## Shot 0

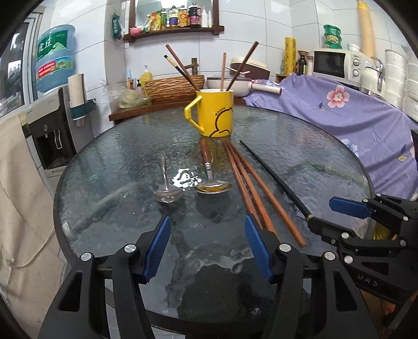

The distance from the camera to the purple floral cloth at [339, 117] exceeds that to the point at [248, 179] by 36.1 centimetres.
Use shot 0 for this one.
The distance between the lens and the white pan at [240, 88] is 81.8 centimetres.
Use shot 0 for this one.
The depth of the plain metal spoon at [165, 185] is 21.7 centimetres.
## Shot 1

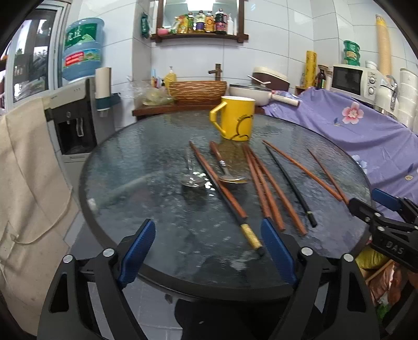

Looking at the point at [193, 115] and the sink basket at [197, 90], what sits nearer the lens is the point at [193, 115].
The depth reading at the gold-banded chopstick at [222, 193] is 22.0 centimetres.
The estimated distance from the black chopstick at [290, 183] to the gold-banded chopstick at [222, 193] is 12.1 centimetres.
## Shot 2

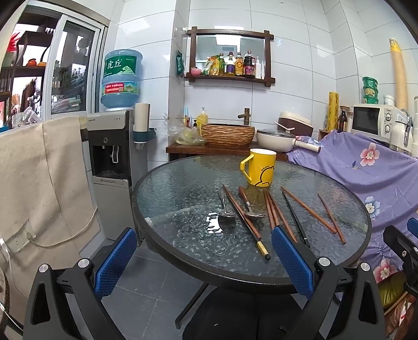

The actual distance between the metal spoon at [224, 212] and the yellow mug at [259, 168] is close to 20.2 centimetres.
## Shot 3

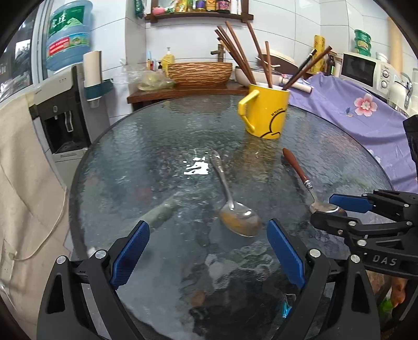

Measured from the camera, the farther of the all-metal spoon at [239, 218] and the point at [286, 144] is the point at [286, 144].
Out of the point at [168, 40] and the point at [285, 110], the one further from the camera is the point at [168, 40].
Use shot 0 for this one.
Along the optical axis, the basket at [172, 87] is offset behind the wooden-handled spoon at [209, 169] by 52.8 centimetres.
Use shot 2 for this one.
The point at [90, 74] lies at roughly 81.1 centimetres from the camera.
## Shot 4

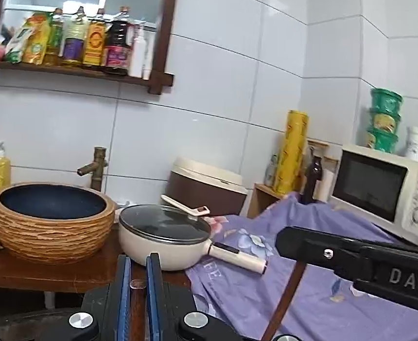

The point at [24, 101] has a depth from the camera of 91.8 centimetres.
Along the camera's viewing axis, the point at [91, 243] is 74.4 centimetres out.
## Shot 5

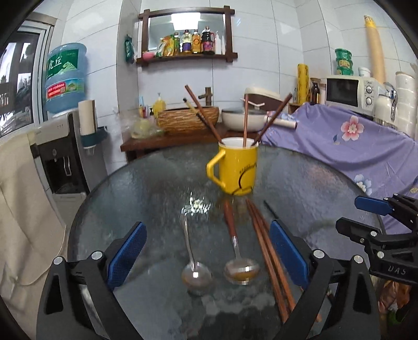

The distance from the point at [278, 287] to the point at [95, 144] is 86.2 centimetres.
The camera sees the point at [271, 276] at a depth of 16.2 centimetres.
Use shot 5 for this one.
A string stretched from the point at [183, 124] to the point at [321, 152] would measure 75.8 centimetres.
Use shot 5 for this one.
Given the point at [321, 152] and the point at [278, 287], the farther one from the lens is the point at [321, 152].
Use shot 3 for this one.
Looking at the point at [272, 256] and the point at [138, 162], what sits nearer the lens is the point at [272, 256].
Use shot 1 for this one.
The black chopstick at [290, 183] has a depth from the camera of 24.4 centimetres.
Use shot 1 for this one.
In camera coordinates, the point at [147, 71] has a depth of 99.1 centimetres.
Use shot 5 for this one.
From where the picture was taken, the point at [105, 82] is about 66.6 centimetres away.
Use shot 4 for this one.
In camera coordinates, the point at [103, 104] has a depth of 105.9 centimetres.
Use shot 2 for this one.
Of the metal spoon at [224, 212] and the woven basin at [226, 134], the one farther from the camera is the woven basin.
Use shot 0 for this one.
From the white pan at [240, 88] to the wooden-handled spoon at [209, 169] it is 78.2 centimetres.
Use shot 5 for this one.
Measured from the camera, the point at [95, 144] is 63.8 centimetres away.
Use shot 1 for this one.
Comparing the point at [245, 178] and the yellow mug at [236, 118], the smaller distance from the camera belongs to the point at [245, 178].
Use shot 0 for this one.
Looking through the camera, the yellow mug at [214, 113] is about 32.6 centimetres away.
